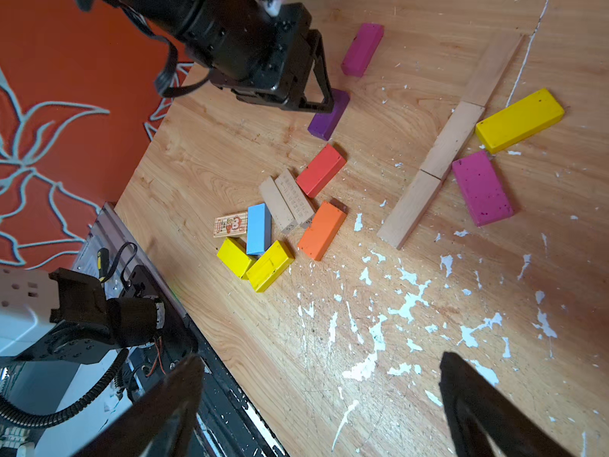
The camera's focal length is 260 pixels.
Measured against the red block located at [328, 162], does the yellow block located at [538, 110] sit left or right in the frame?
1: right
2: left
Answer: 1: right
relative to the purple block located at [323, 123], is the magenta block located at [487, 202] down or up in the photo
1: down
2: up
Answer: 1: down
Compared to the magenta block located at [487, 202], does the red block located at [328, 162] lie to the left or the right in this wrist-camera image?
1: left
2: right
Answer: 1: left
